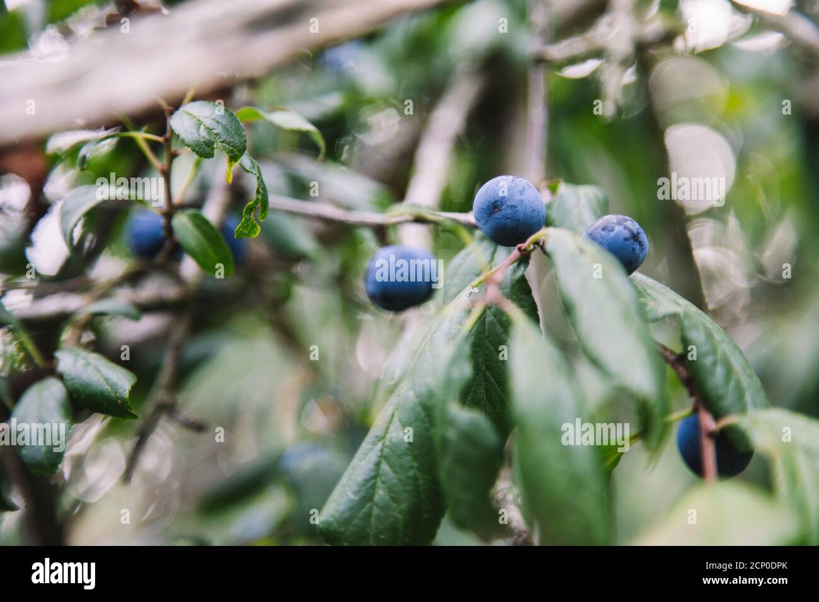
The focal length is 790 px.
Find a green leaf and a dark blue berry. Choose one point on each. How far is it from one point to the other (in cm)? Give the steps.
Green leaf: at (412, 467), depth ≈ 12.1 cm
Dark blue berry: at (508, 210), depth ≈ 12.7 cm
Offset across the image ≈ 4.3 cm
Depth offset = 12.7 − 12.1 = 0.6 cm
Straight-line distance = √(offset across the image² + depth offset²) = √(4.3² + 0.6²) = 4.3 cm
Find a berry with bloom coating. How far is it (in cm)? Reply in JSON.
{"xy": [724, 449], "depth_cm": 12.5}
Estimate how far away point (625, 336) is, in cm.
10.1
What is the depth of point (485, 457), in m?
0.10
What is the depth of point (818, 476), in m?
0.10
